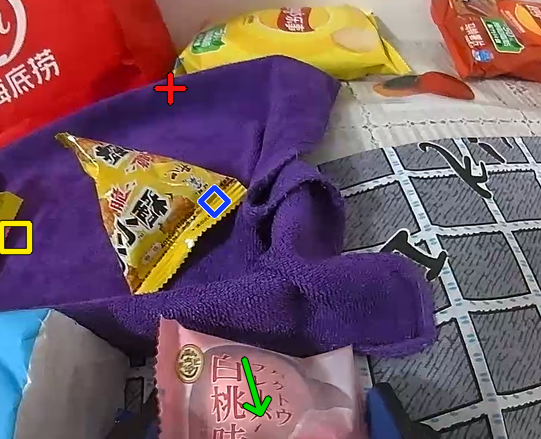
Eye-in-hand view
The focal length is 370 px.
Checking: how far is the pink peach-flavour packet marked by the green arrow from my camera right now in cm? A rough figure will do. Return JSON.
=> {"estimate_cm": 9}
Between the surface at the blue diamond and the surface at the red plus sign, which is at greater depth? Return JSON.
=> {"estimate": "surface at the red plus sign"}
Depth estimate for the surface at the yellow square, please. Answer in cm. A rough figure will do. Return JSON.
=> {"estimate_cm": 23}
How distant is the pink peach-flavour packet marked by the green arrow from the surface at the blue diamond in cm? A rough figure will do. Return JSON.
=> {"estimate_cm": 10}
